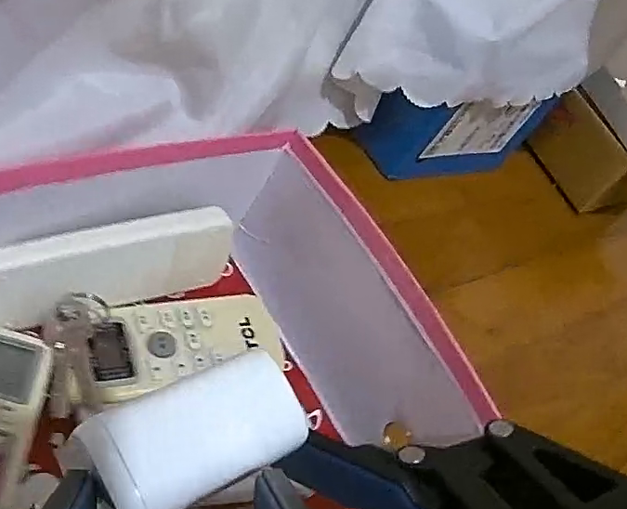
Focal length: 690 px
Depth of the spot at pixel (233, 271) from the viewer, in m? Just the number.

0.420

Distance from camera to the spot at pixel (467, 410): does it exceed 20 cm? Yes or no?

yes

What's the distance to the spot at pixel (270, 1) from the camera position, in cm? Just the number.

43.2

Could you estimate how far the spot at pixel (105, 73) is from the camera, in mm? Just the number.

423

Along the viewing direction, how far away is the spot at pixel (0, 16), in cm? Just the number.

34.2

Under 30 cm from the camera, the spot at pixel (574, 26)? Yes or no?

no

